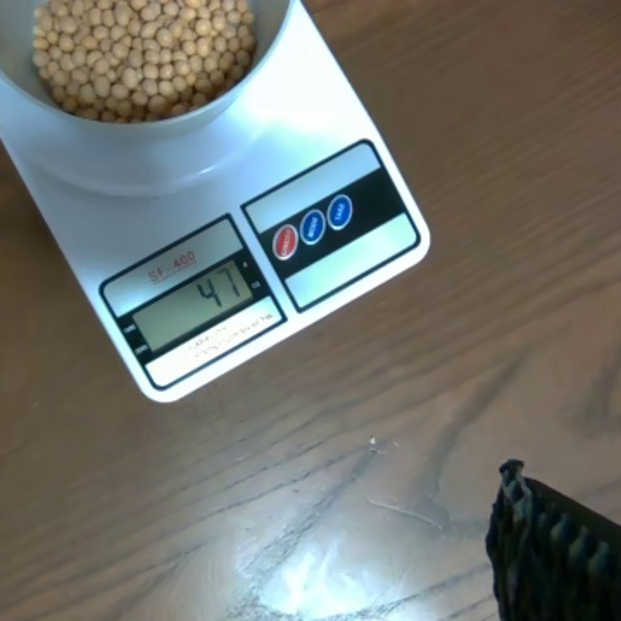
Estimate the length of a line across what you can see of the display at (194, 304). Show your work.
Real size ≈ 5.1 cm
Edges: (142, 333), (242, 278)
Size in the image = sqrt((242 - 142)^2 + (333 - 278)^2) = 114 px
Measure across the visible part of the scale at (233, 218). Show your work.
Real size ≈ 15.0 cm
Edges: (43, 215), (332, 56)
Size in the image = sqrt((332 - 43)^2 + (215 - 56)^2) = 330 px
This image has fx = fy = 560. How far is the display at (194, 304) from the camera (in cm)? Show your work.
Distance from the camera = focal length * real size / size in the image = 560 * 5.1 / 114 = 25.1 cm
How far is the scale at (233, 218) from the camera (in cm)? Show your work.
Distance from the camera = focal length * real size / size in the image = 560 * 15.0 / 330 = 25.5 cm
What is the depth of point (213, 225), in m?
0.251
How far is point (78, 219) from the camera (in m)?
0.247
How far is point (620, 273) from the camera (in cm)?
27.5
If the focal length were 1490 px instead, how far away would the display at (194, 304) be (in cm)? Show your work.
Distance from the camera = focal length * real size / size in the image = 1490 * 5.1 / 114 = 66.7 cm
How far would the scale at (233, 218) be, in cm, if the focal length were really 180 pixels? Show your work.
Distance from the camera = focal length * real size / size in the image = 180 * 15.0 / 330 = 8.2 cm
